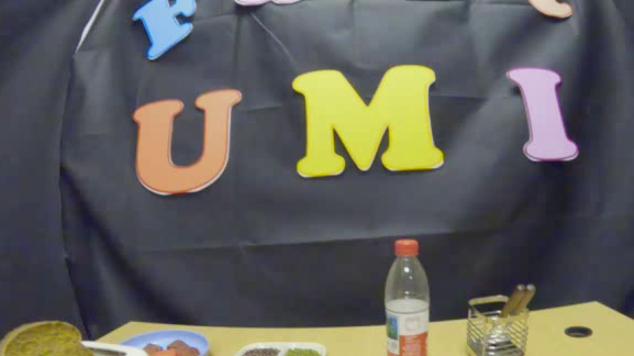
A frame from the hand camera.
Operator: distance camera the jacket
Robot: not found
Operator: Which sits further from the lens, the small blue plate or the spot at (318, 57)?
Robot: the spot at (318, 57)
